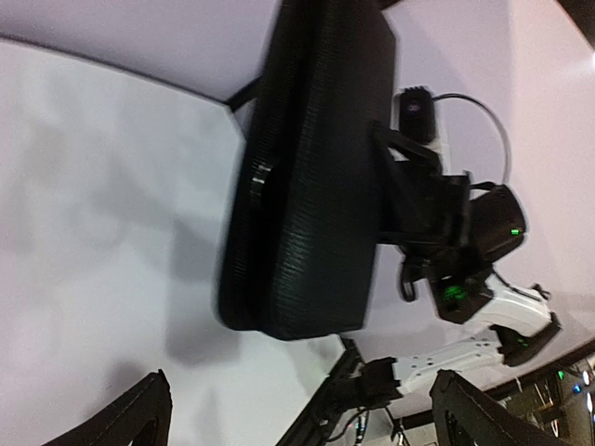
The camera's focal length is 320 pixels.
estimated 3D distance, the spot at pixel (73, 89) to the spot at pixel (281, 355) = 22 inches
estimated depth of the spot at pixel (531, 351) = 15 inches
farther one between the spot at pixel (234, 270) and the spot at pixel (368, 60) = the spot at pixel (368, 60)
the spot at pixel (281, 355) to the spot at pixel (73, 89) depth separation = 5 inches
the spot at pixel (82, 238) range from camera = 13 inches
